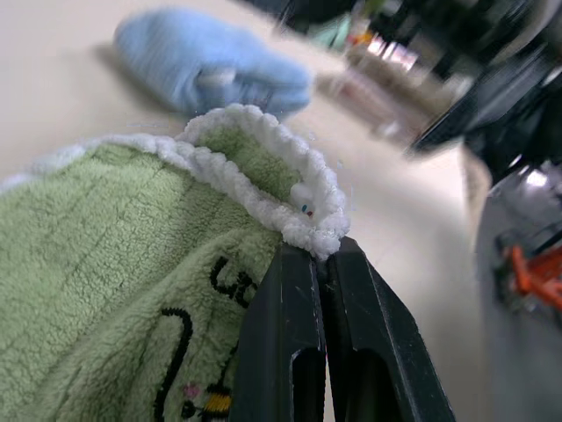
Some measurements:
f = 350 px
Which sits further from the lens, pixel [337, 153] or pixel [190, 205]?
Pixel [337, 153].
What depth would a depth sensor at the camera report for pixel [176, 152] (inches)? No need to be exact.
About 5 inches.
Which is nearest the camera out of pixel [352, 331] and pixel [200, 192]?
Pixel [352, 331].
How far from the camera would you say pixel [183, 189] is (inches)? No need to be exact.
About 5 inches.
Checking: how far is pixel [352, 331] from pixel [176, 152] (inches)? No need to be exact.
About 4 inches.
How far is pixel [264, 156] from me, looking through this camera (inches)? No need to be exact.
About 4 inches.
